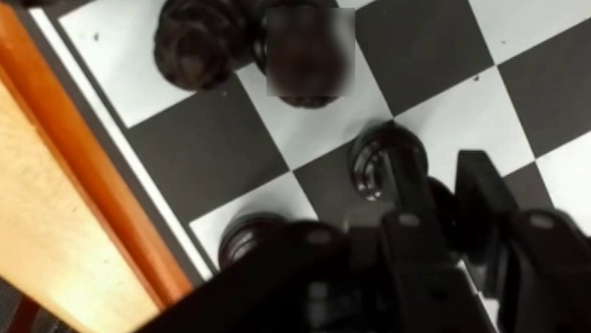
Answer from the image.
> Estimate how far point (371, 184) lies from point (81, 40) in the physical scene.
A: 10 cm B: 6 cm
A: 10 cm
> Point (398, 295): more than 20 cm from the lens or not?
A: No B: Yes
A: No
> hey which is further back, point (529, 219) or point (371, 184)
A: point (371, 184) B: point (529, 219)
A: point (371, 184)
